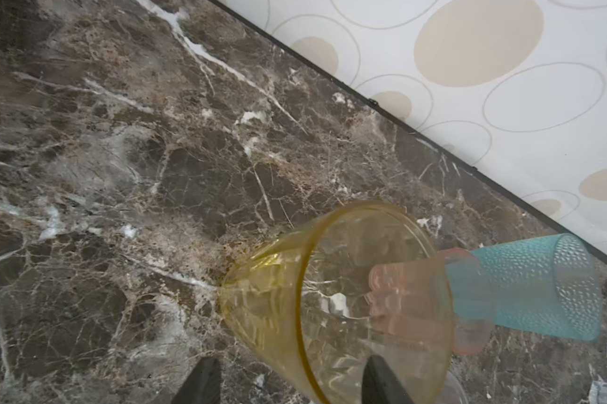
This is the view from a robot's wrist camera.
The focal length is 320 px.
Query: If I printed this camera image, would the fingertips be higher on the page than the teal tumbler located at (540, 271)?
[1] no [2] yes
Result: 1
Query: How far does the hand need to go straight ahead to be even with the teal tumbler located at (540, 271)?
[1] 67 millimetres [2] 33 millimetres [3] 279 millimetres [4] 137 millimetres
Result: 4
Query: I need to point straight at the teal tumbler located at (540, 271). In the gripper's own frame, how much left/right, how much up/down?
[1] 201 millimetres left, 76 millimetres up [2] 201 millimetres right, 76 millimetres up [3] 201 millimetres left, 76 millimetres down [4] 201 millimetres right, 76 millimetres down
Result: 4
